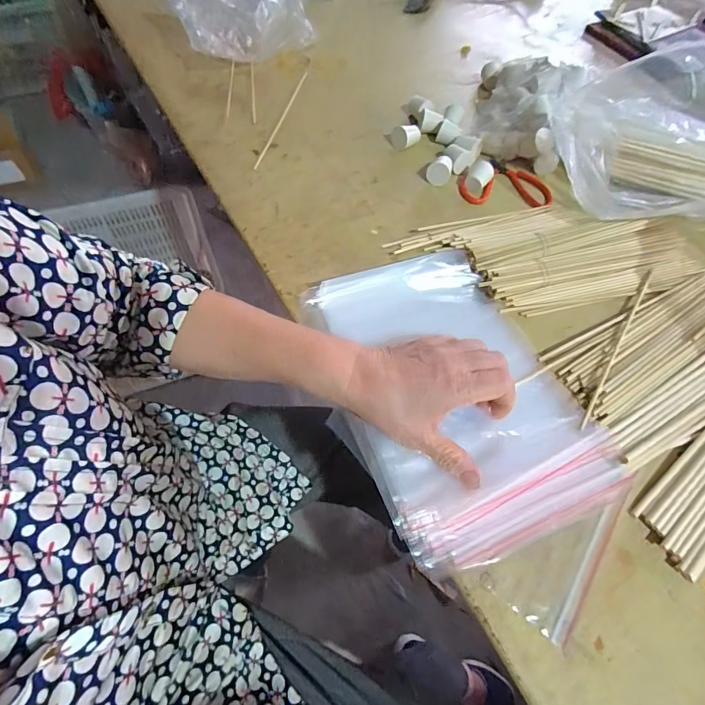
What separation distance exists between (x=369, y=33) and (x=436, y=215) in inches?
20.03

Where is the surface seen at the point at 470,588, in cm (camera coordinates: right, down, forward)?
(8.5, 16.9, 28.0)

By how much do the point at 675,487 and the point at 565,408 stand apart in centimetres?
9.8

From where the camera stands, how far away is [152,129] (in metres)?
1.40

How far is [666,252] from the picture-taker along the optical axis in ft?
1.45

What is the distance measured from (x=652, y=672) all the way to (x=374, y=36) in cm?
93.5

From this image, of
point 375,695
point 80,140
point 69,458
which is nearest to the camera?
point 69,458

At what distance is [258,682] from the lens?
16.40 inches

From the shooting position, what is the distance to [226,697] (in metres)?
0.39

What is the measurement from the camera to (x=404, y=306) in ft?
1.32

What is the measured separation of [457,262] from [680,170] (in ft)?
0.98

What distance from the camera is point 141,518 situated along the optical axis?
0.30 metres

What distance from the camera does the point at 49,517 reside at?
22.4cm

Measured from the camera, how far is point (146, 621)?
29.8 centimetres

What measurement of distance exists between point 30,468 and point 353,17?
88.0cm

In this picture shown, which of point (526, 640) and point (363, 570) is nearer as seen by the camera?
point (526, 640)

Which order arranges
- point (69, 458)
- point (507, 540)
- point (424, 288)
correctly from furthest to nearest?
point (424, 288) → point (507, 540) → point (69, 458)

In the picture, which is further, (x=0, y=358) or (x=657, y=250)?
(x=657, y=250)

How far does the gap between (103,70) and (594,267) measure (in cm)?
164.2

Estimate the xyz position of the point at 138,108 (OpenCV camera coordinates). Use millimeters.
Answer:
(-751, -855, 1366)

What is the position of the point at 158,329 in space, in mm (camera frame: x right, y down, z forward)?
(-158, -19, 319)

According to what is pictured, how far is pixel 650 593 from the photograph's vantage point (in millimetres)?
284

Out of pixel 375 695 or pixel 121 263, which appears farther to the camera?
pixel 375 695
